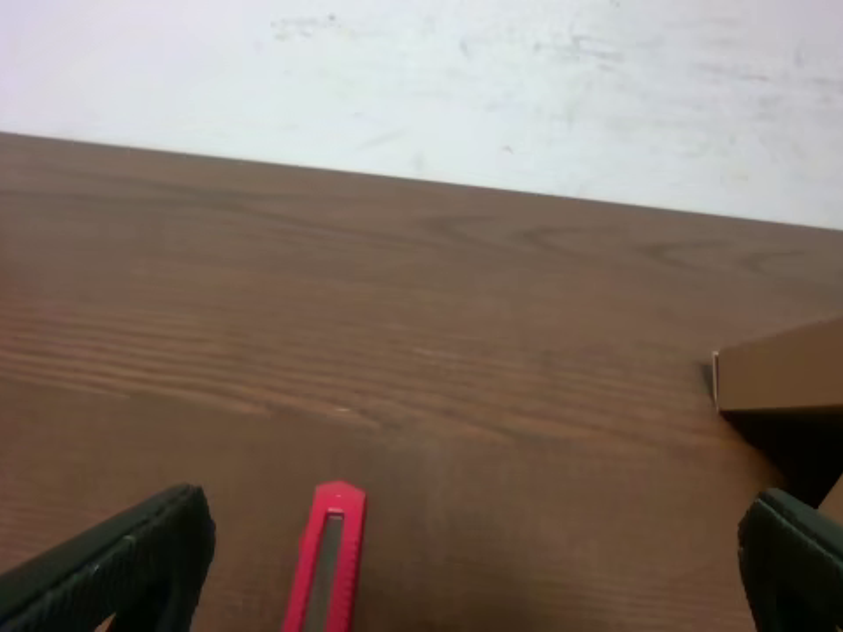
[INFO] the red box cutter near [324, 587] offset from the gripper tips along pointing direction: 9 cm
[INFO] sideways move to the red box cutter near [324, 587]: left by 6 cm
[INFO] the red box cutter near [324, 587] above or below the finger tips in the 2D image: below
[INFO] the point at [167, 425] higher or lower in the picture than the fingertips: higher
